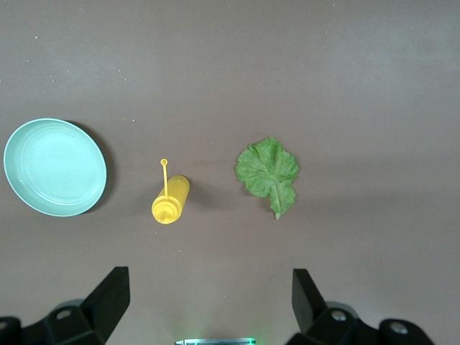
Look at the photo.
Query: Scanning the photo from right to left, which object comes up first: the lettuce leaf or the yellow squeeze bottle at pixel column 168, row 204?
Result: the lettuce leaf
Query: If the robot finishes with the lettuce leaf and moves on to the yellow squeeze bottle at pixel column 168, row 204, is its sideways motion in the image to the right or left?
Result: left
